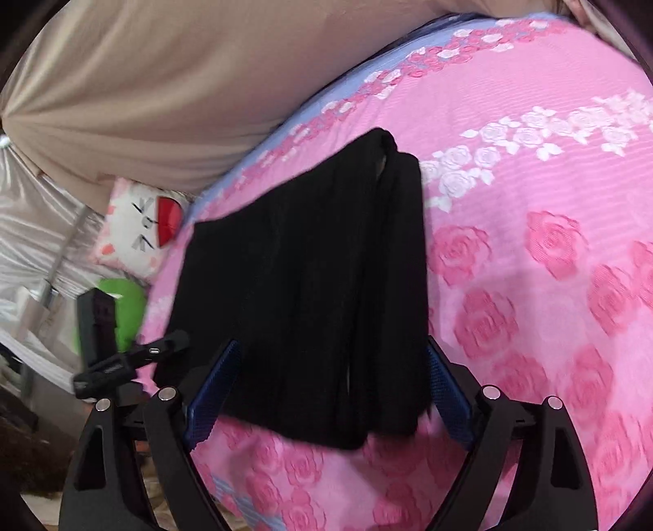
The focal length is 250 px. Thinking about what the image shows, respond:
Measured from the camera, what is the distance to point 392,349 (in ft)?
0.355

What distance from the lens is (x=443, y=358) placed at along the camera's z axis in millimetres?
90

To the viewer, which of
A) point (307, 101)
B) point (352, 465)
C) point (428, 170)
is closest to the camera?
point (352, 465)

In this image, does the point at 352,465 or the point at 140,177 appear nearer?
the point at 352,465

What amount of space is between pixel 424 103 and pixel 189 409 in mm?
319

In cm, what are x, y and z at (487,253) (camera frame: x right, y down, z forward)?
(8.2, -1.1, 11.1)

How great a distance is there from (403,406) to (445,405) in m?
0.023

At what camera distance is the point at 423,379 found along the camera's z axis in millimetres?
99

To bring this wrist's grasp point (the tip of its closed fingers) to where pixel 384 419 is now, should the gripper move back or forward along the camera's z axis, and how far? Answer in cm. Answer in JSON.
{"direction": "back", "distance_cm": 3.2}

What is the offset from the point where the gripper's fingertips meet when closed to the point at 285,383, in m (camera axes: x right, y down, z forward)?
(-0.024, 0.025, 0.002)

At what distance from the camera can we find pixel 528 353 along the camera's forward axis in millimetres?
77

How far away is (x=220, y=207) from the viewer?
53.7 cm

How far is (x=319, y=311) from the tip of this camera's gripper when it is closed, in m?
0.018

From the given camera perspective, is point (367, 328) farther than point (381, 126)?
No

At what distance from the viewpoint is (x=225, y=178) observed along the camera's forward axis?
682mm

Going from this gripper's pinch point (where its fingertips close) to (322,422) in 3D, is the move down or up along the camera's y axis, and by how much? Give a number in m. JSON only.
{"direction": "down", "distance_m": 0.036}

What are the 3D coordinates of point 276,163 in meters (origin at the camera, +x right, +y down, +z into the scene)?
(-0.092, -0.201, 0.424)

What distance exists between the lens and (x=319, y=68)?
1.235 feet

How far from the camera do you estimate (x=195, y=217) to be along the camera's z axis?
72.6 cm

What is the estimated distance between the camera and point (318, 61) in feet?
1.168

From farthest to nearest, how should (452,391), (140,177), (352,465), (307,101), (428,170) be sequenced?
(140,177) > (307,101) > (428,170) > (352,465) > (452,391)

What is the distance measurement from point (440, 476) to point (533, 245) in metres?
0.116

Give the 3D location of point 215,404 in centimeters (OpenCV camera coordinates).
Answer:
(-4.4, 5.2, 8.4)

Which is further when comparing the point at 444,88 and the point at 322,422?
the point at 444,88

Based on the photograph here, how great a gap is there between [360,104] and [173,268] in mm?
614

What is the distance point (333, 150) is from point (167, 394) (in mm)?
309
